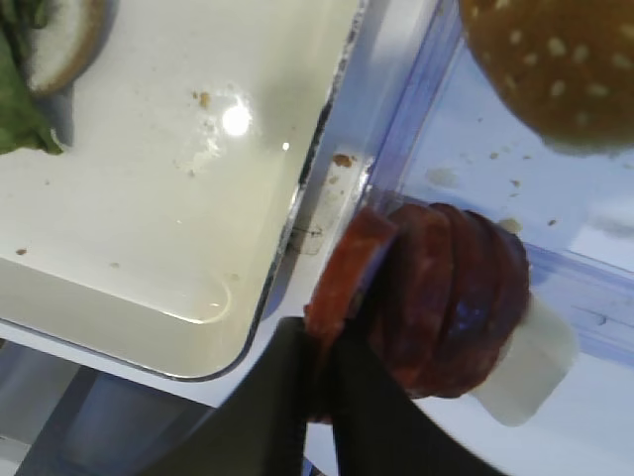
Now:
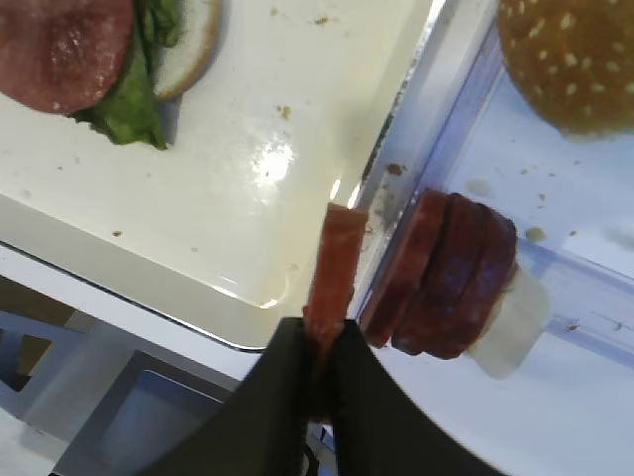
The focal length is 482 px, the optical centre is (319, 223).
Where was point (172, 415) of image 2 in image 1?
[142, 403]
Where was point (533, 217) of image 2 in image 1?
[507, 207]
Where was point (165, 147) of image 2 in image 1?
[60, 150]
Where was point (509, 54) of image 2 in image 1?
[470, 26]
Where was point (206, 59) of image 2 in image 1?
[92, 38]
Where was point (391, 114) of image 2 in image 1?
[329, 103]
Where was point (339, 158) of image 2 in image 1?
[275, 151]
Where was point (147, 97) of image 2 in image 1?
[20, 94]
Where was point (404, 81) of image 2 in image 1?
[342, 60]
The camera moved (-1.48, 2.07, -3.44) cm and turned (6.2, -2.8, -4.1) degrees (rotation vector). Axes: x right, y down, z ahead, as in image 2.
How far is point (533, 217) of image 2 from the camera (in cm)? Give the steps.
Match in image 1: (507, 207)
Lens distortion: small
With the camera's turn undone = (507, 207) rotated by (-6.2, 2.8, 4.1) degrees = (534, 274)
Disparity in y = 274 − 217 = 57 px
Pixels from centre = 274 − 223 = 51 px
Depth = (focal length × move down − pixels from centre × move ahead) / disparity = (482 × 2.07 − 51 × (-3.44)) / 57 = (997.74 − (-175.44)) / 57 = 1173.18 / 57 = 20.6 cm
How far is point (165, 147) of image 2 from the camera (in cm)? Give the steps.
Match in image 1: (60, 150)
Lens distortion: small
With the camera's turn undone = (60, 150) rotated by (-6.2, 2.8, 4.1) degrees = (96, 187)
Disparity in x = 96 − 165 = -69 px
Pixels from centre = 96 − 319 = -223 px
Depth = (focal length × move right − pixels from centre × move ahead) / disparity = (482 × (-1.48) − (-223) × (-3.44)) / (-69) = (-713.36 − 767.12) / (-69) = -1480.48 / (-69) = 21.5 cm
